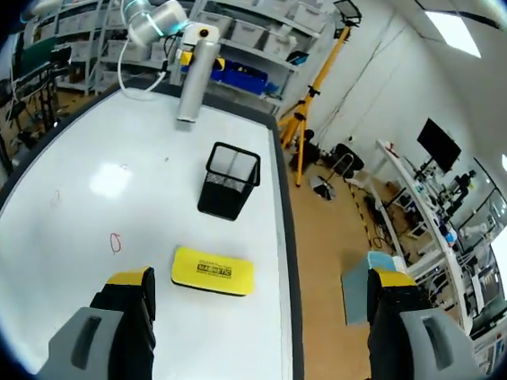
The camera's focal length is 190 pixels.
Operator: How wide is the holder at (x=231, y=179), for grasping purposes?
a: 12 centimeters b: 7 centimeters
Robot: b
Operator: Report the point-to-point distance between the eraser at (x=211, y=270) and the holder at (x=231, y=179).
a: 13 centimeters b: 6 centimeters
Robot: a
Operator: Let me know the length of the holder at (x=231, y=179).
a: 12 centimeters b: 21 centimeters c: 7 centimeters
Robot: a
